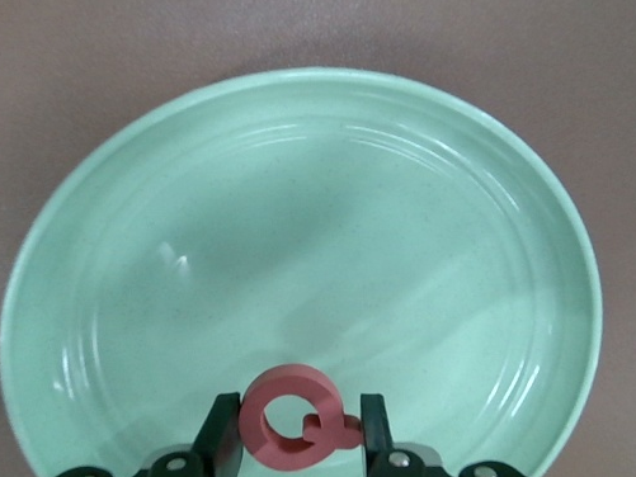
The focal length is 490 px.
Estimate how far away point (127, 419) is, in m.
0.180
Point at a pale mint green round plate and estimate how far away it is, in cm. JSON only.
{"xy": [347, 222], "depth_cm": 17.0}
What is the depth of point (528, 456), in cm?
19.1
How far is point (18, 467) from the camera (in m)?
0.189
